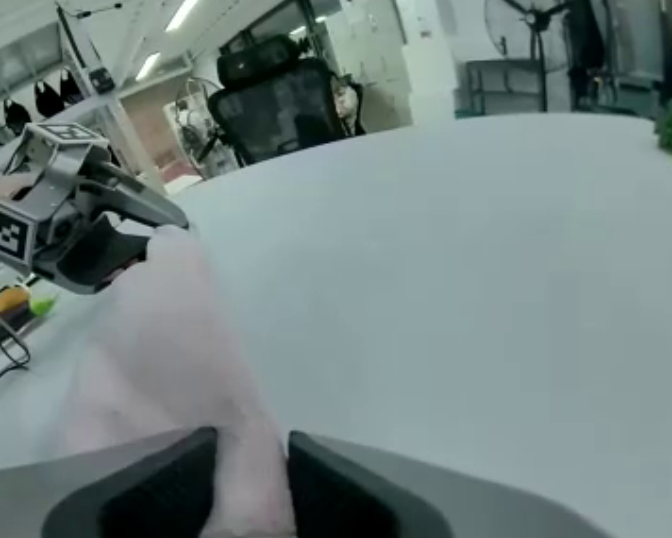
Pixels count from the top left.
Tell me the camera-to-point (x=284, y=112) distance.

About 108.9 cm from the camera.

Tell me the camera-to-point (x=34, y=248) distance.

About 14.0 cm from the camera.

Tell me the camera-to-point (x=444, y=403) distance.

About 11.6 cm from the camera.

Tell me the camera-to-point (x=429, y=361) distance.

About 13.4 cm from the camera.

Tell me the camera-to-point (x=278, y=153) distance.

About 112.7 cm from the camera.

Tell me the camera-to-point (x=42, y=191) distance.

About 14.1 cm from the camera.

